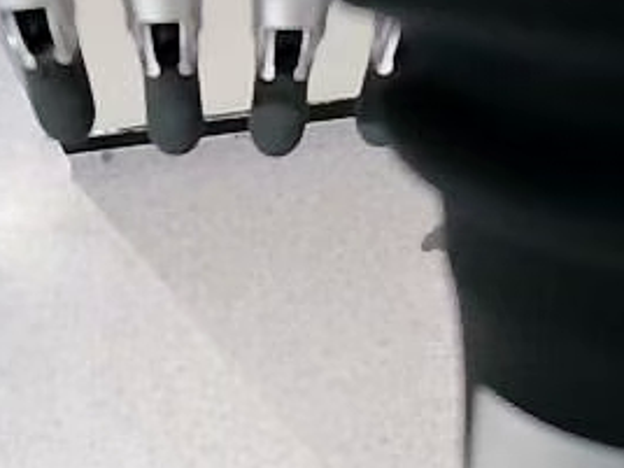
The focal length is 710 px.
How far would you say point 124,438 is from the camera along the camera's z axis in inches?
22.47

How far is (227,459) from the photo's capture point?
0.570 metres

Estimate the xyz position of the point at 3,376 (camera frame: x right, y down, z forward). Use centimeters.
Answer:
(-27.0, 12.1, 59.0)

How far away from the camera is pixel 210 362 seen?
2.004ft

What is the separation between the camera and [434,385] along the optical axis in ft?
2.024

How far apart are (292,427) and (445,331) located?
161 millimetres

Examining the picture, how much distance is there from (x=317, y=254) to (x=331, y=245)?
1.6 centimetres

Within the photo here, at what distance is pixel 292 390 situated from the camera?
604 millimetres

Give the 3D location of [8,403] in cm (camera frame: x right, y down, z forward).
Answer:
(-26.3, 14.3, 57.8)

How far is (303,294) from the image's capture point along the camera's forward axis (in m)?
0.649

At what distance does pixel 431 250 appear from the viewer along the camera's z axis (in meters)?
0.677

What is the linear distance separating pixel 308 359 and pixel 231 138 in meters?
0.236

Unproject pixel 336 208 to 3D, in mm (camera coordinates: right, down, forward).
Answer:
(21, -22, 693)

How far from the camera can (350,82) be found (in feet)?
2.368

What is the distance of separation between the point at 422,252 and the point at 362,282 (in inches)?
2.46

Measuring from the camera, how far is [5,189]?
0.680 meters
